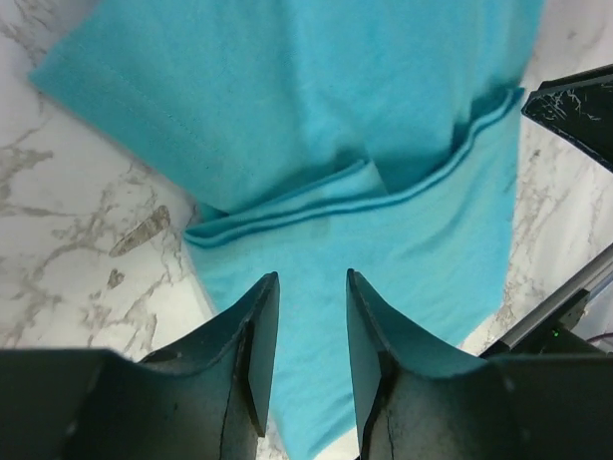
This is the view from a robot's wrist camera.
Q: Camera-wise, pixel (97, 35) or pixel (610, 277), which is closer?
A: Pixel (97, 35)
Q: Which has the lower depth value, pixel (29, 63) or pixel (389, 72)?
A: Pixel (29, 63)
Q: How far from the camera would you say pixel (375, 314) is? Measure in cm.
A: 10.0 cm
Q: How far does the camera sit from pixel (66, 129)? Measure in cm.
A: 12.1 cm
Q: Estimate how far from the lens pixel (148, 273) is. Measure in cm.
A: 15.7 cm
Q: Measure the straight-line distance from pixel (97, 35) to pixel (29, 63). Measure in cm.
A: 2.1 cm
